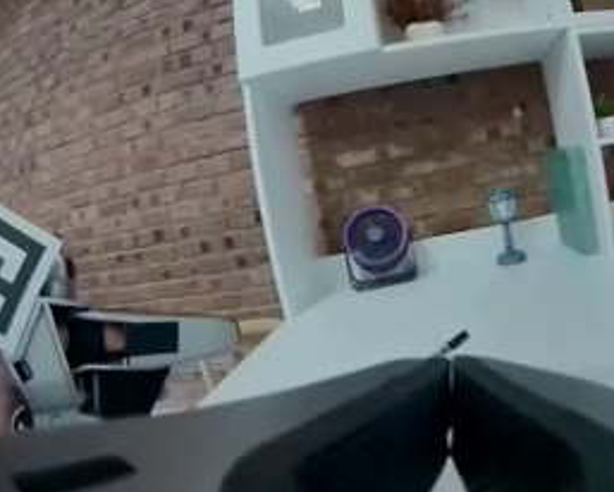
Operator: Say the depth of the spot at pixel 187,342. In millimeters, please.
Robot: The spot at pixel 187,342 sits 246 mm from the camera.
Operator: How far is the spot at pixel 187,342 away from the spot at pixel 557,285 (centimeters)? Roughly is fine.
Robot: The spot at pixel 187,342 and the spot at pixel 557,285 sit about 59 cm from each other.
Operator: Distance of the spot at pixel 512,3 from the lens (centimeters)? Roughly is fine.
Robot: In this image, the depth of the spot at pixel 512,3 is roughly 69 cm.
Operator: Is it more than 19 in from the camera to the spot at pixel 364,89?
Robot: yes
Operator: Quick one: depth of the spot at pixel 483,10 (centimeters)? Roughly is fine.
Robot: The spot at pixel 483,10 has a depth from the camera of 72 cm.
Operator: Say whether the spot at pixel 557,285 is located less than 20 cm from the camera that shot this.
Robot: no
